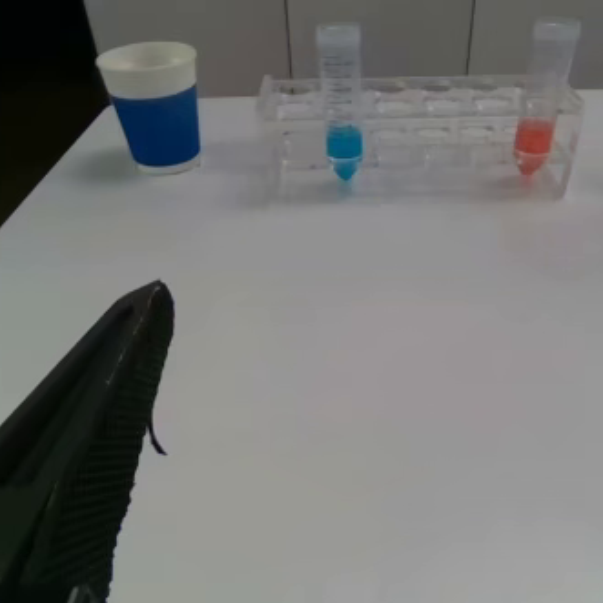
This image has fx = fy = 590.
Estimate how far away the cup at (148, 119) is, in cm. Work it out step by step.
Physical size: about 10.8 cm
Opposite edges: (145, 42), (151, 173)
Size in the image = sqrt((151 - 145)^2 + (173 - 42)^2) = 131 px
Depth = focal length * physical size / size in the image = 590 * 10.8 / 131 = 48.6 cm
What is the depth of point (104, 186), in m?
0.494
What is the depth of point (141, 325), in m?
0.103
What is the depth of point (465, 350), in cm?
33.2
